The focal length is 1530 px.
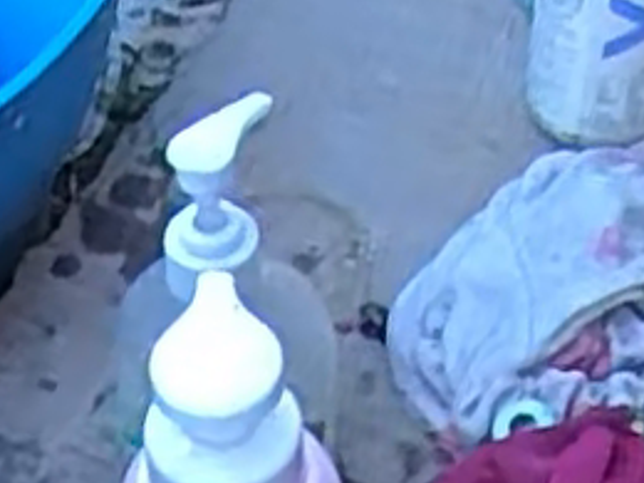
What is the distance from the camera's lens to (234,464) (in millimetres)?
428

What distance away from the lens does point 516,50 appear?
29.76 inches

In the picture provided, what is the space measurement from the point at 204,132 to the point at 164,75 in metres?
0.373

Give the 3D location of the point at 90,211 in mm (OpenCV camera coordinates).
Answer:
(-103, -13, 686)

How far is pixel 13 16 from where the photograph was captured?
0.782 m

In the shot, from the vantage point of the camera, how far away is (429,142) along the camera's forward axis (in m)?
0.719

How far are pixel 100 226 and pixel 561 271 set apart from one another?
210 mm

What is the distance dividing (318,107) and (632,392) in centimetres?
23.9

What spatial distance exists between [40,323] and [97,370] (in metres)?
0.036

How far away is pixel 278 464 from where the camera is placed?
42.9cm

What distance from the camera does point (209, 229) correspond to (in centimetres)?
48.6

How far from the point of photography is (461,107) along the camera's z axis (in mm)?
720

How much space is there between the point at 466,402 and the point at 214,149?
16.4 centimetres

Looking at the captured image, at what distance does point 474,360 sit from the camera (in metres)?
0.574

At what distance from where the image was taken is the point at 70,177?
79.1 centimetres

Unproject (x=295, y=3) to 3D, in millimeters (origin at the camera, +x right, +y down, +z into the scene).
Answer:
(-14, -126, 807)

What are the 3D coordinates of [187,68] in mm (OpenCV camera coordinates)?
(-71, -92, 813)

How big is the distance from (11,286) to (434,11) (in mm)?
261
